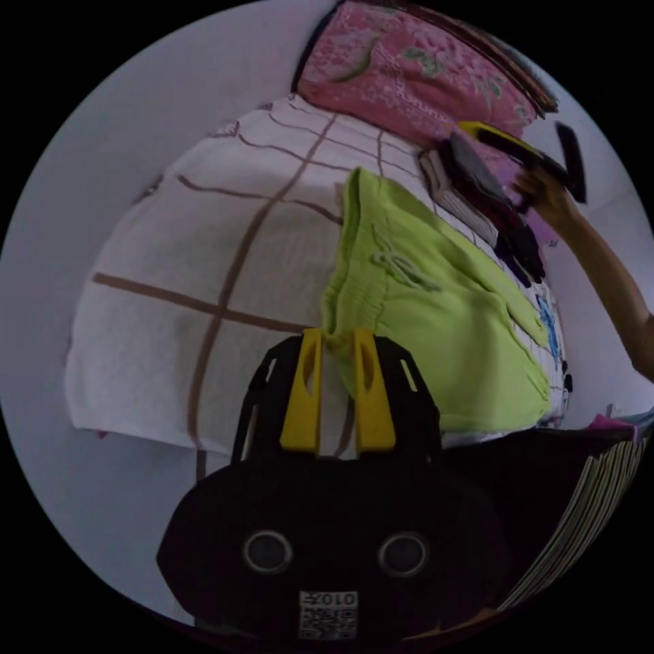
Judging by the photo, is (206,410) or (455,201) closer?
(206,410)

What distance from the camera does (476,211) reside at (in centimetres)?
41.2

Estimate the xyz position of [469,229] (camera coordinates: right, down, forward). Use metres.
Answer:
(0.458, -0.344, 0.473)

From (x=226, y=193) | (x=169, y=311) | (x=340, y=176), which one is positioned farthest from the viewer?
(x=340, y=176)

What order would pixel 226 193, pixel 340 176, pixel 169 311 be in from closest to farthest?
pixel 169 311 < pixel 226 193 < pixel 340 176

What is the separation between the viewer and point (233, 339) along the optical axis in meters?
0.210

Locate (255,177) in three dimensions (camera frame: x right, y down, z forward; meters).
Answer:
(-0.137, -0.286, 0.262)

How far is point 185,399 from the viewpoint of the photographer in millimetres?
180

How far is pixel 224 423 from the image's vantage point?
0.630ft

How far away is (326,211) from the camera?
0.943 ft

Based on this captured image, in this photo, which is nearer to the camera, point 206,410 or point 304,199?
point 206,410

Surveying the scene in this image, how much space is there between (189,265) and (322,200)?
0.809ft

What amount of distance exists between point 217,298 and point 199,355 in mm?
72

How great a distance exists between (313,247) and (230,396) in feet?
0.747

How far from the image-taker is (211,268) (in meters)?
0.209

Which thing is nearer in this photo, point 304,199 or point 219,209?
point 219,209

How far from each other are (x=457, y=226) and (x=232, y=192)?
595 millimetres

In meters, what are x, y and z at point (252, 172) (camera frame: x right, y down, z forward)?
(-0.147, -0.303, 0.261)

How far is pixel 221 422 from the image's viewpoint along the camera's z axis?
0.191 meters

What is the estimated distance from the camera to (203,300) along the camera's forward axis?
0.661 feet

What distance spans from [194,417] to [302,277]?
0.226 metres

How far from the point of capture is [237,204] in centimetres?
23.3

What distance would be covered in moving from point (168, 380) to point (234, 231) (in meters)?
0.212
